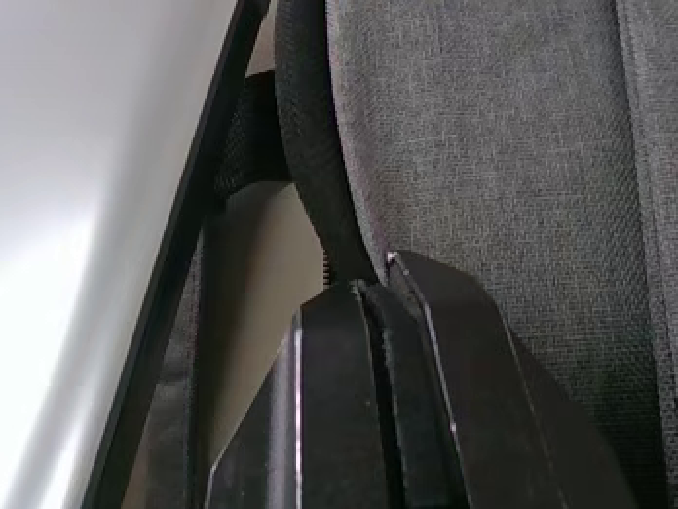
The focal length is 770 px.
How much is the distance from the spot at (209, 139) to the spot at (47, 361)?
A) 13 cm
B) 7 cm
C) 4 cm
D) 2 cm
C)
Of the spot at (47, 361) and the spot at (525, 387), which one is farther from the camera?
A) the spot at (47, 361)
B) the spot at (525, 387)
A)
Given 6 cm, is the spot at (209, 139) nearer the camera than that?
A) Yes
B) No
B)
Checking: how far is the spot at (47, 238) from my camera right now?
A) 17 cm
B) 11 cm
B)
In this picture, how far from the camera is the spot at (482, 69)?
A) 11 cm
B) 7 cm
A)
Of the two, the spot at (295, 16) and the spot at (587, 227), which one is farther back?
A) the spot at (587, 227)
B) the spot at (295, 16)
B)
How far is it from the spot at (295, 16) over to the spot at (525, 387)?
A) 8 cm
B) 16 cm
A)
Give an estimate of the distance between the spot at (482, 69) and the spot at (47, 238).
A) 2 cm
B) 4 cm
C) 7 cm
C)
